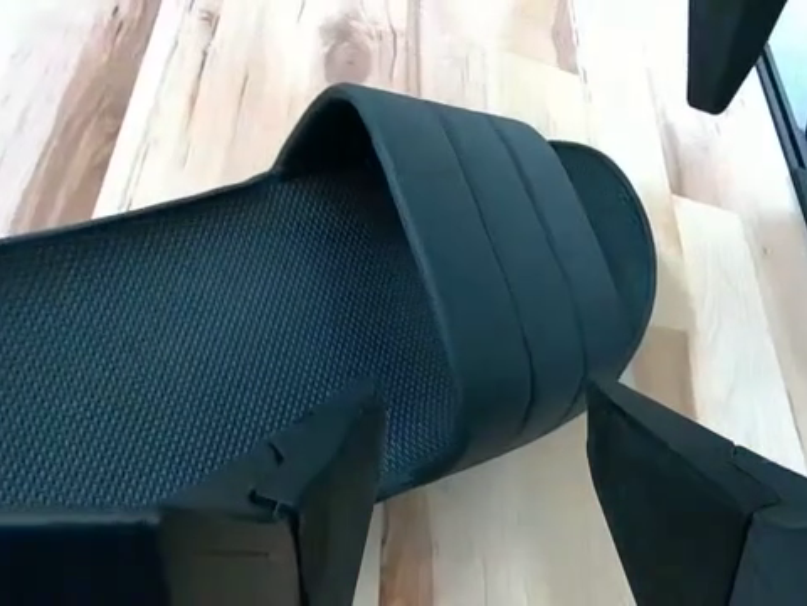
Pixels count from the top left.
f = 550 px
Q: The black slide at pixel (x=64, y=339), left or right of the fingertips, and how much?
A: It's 4.0 in left.
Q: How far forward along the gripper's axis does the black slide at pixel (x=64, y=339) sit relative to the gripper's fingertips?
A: Still 0.8 in.
